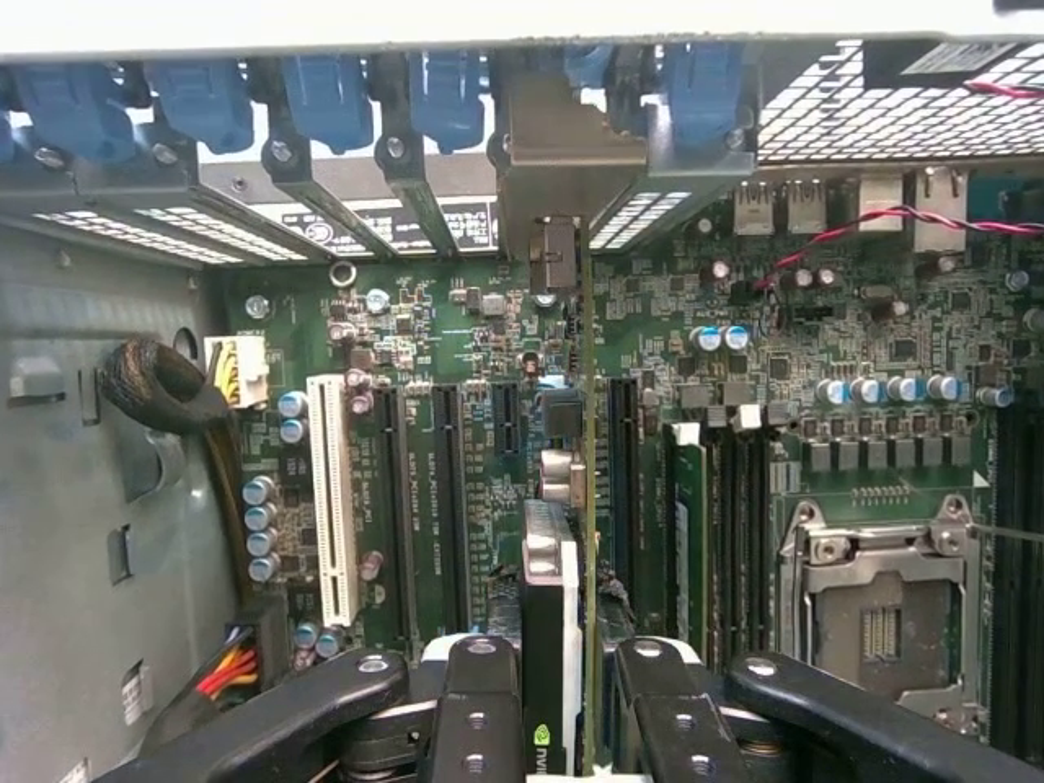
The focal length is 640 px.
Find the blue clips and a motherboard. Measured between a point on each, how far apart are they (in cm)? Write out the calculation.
Blue clips: at (327, 100), depth ~ 10.0 cm
Motherboard: at (765, 327), depth ~ 22.8 cm
Offset in the image plane ~ 11.9 cm
Depth offset = 22.8 - 10.0 = 12.8 cm
Straight-line distance = sqrt(offset in the image plane**2 + depth offset**2) = sqrt(11.9**2 + 12.8**2) = 17.5 cm
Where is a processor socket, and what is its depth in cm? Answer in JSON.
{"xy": [881, 614], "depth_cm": 23.6}
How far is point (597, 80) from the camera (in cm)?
11.0
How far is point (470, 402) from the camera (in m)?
0.227
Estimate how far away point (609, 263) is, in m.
0.225
